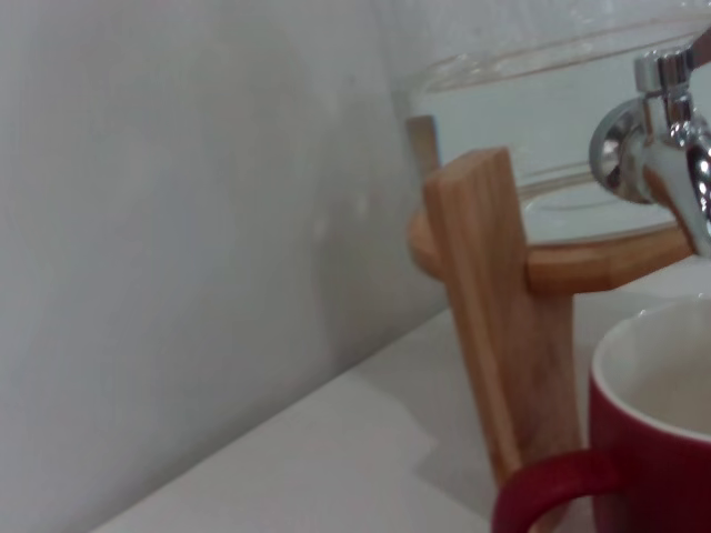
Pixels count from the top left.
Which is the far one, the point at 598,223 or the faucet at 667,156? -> The point at 598,223.
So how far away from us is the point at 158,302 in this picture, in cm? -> Roughly 34.8 centimeters.
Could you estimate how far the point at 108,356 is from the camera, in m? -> Roughly 0.336 meters.
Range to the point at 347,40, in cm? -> Roughly 39.7 centimeters.
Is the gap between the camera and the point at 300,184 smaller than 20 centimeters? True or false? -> False.
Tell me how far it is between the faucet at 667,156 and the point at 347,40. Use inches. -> Roughly 9.7 inches.
